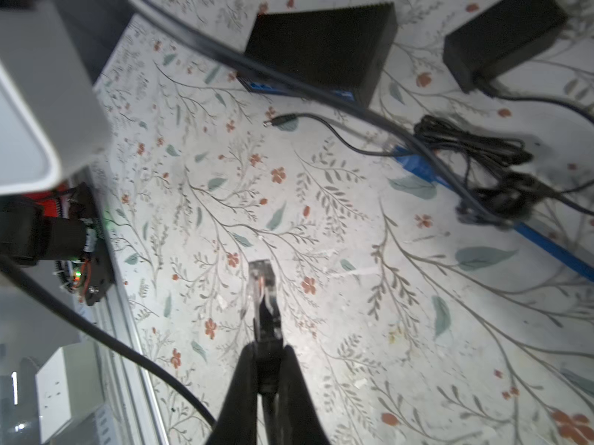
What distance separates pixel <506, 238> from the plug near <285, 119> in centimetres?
19.5 cm.
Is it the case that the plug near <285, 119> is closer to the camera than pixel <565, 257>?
No.
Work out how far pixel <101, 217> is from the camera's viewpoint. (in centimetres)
38.6 cm.
